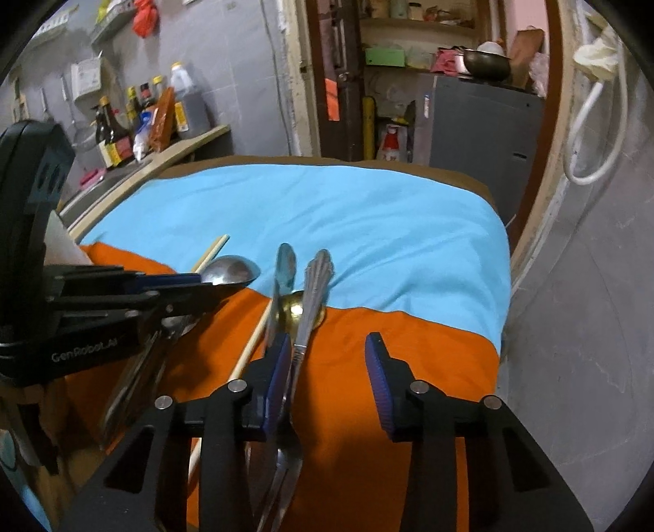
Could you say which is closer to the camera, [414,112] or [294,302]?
[294,302]

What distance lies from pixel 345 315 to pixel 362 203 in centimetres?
10.2

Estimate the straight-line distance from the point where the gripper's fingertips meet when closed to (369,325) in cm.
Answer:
3.1

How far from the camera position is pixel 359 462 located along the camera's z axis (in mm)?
93

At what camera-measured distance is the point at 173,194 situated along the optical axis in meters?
0.253

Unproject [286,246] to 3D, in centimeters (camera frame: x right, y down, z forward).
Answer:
(-2.6, -1.8, 17.3)

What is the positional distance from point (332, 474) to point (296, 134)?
2.324ft

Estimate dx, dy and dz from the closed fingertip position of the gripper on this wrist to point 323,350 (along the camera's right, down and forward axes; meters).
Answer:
(-0.001, 0.007, 0.008)

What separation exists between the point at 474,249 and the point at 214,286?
0.620ft

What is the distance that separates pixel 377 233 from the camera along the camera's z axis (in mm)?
185

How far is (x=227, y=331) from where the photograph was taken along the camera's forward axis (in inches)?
5.82

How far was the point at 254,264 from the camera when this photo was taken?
0.600 feet

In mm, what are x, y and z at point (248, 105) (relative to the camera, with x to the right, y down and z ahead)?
(-212, -467, 564)

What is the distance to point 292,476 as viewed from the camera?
0.089m

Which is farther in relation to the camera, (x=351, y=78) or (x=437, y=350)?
(x=351, y=78)

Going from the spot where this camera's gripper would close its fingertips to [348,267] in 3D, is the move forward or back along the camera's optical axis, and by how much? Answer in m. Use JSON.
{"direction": "forward", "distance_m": 0.042}

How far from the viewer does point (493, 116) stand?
0.629 m

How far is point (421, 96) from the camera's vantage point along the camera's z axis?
0.874 m

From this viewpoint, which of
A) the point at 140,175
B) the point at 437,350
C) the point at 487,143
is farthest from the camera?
the point at 487,143

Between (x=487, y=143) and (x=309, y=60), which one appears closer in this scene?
(x=309, y=60)

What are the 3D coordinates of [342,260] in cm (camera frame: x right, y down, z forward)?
(1.2, -0.9, 17.6)

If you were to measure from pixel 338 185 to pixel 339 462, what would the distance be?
0.694 ft

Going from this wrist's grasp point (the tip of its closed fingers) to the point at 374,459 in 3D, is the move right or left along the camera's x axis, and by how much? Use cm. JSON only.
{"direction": "right", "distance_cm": 2.3}

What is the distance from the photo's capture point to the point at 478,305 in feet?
0.479

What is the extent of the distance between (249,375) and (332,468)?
2.48 inches

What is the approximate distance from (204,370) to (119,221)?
26.8cm

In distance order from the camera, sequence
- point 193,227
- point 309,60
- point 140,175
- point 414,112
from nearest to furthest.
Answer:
point 193,227, point 140,175, point 309,60, point 414,112
